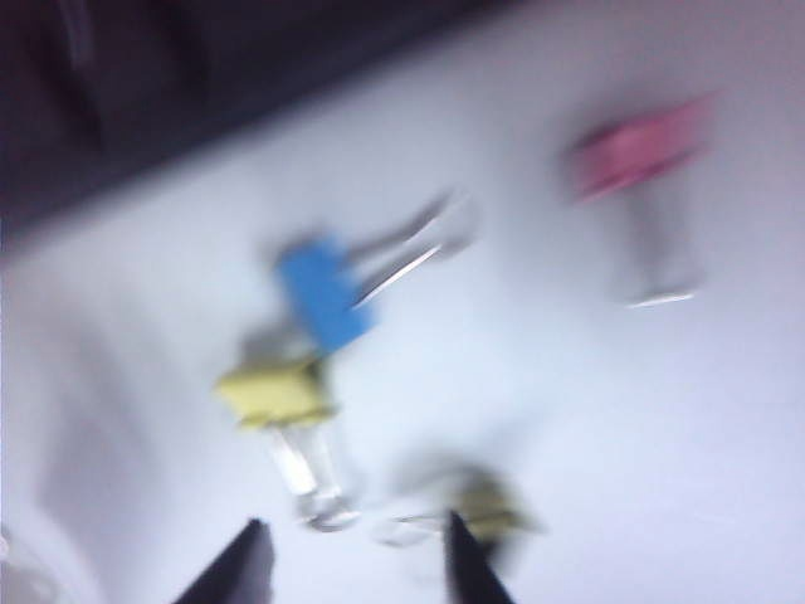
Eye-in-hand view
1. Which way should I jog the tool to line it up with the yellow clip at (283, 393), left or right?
left
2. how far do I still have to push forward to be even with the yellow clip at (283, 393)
about 3 cm
